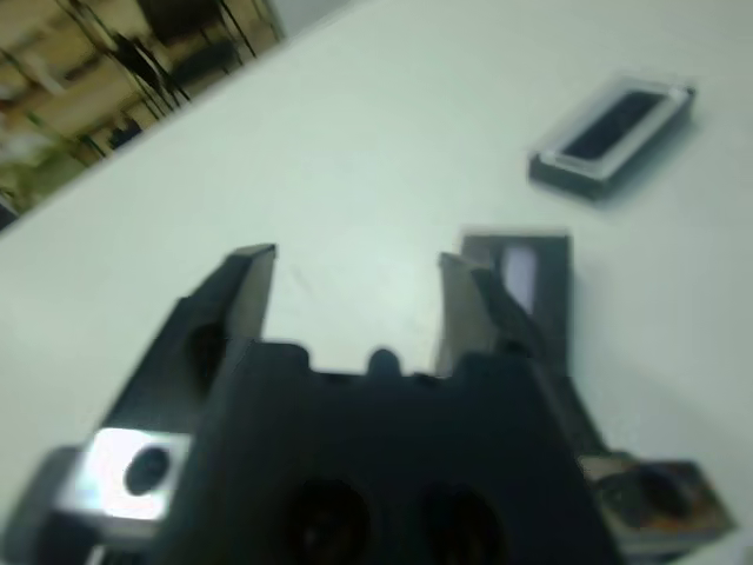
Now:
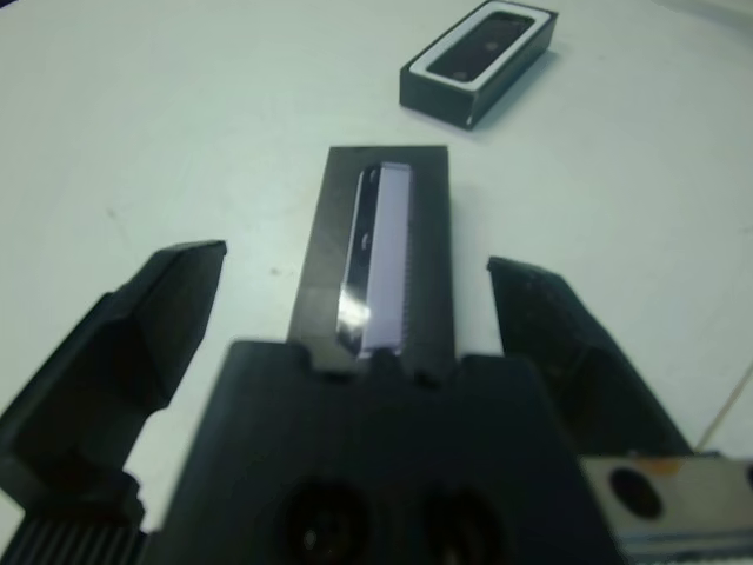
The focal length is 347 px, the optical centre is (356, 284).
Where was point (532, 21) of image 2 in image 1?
[669, 101]
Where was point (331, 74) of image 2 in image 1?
[465, 154]
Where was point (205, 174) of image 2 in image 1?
[361, 242]
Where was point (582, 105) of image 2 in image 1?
[723, 182]
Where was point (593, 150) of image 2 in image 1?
[731, 231]
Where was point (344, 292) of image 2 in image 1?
hidden
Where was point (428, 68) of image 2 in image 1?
[558, 156]
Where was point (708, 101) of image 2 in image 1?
out of view
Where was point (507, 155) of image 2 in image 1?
[636, 234]
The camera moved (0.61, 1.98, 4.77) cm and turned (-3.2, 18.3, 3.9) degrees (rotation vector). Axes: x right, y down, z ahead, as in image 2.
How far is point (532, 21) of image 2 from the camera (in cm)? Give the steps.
Same point in image 1: (669, 101)
Lens distortion: too large to triangulate
Estimated depth ≈ 21.1 cm
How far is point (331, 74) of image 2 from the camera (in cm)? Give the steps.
Same point in image 1: (465, 154)
Lens distortion: small
With the camera's turn undone = (465, 154) rotated by (3.2, -18.3, -3.9) degrees = (343, 134)
Parallax in y = 134 - 74 = 60 px
Pixels from centre = 134 - 284 = -150 px
Depth = (focal length · move down - pixels from centre · move ahead) / parallax = (347 · 1.98 - (-150) · 4.77) / 60 = (687.06 - (-715.5)) / 60 = 1402.56 / 60 = 23.4 cm
